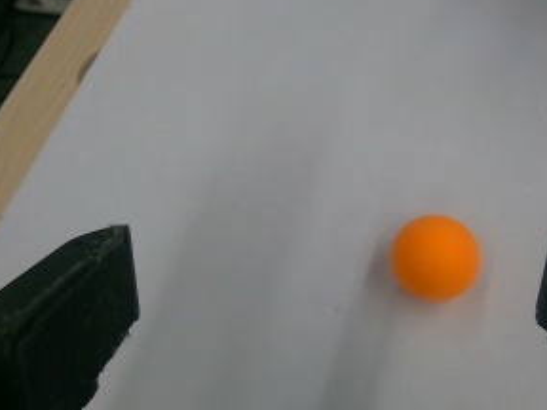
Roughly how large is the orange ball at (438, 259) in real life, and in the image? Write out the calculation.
Physical size ≈ 3.8 cm
Edges: (392, 259), (479, 259)
Size in the image = 479 - 392 = 87 px
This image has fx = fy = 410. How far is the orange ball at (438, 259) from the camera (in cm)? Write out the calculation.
Distance = focal length · physical size / size in the image = 410 · 3.8 / 87 = 17.9 cm
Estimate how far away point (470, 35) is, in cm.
26.6
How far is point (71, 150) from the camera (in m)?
0.300
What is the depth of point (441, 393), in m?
0.192
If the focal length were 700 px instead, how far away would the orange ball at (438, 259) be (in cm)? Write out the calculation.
Distance = focal length · physical size / size in the image = 700 · 3.8 / 87 = 30.6 cm
